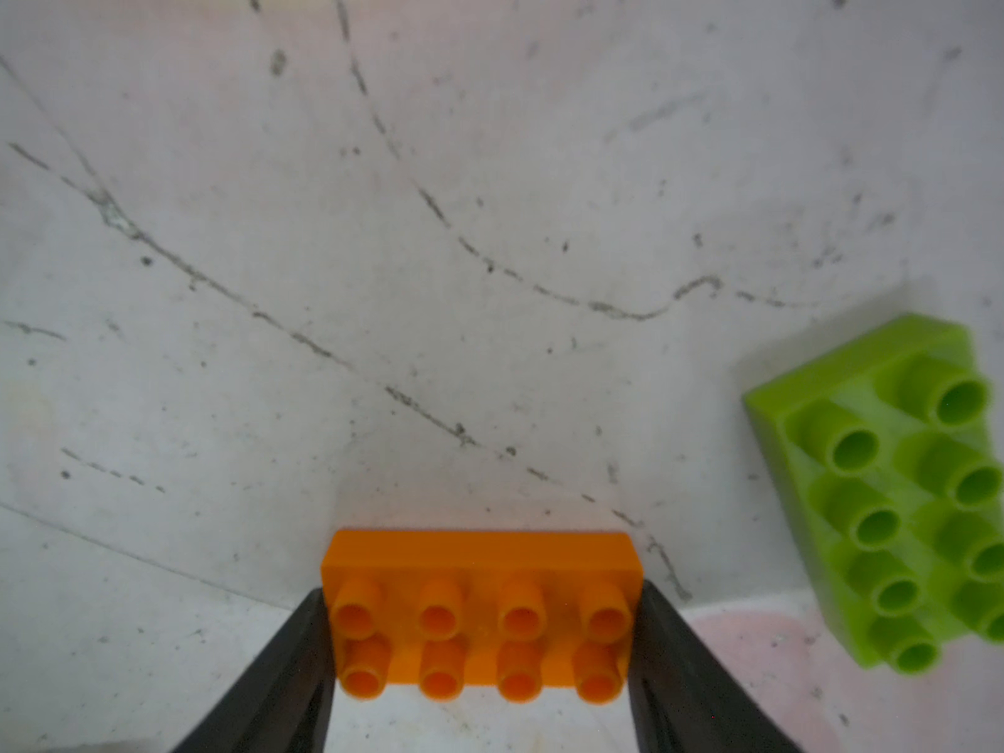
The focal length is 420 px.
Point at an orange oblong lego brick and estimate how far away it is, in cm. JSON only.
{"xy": [480, 625], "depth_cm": 8.5}
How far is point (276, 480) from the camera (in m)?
0.089
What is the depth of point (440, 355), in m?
0.080
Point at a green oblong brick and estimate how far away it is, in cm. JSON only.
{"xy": [895, 494], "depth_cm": 7.7}
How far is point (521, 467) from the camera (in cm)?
8.7
